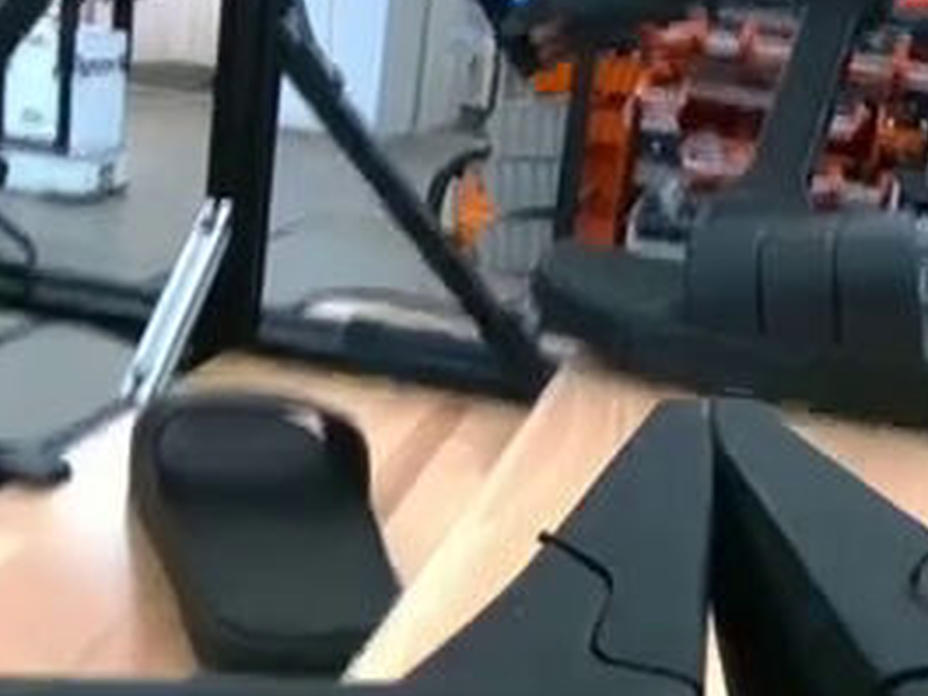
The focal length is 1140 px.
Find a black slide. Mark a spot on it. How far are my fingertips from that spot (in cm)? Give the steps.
Where the fingertips would meet: pixel (702, 442), depth ~ 10.9 cm
Black slide: pixel (253, 494), depth ~ 53.1 cm
Ahead = object depth - fingertip depth = 53.1 - 10.9 = 42.2 cm
Right of the fingertips ~ -16.9 cm
Down from the fingertips ~ 9.7 cm
Total distance = sqrt(ahead**2 + right**2 + down**2) = sqrt(42.2**2 + (-16.9)**2 + 9.7**2) = 46.5 cm
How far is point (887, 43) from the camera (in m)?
1.99
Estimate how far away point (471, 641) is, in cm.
6.1
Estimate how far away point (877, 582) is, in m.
0.07
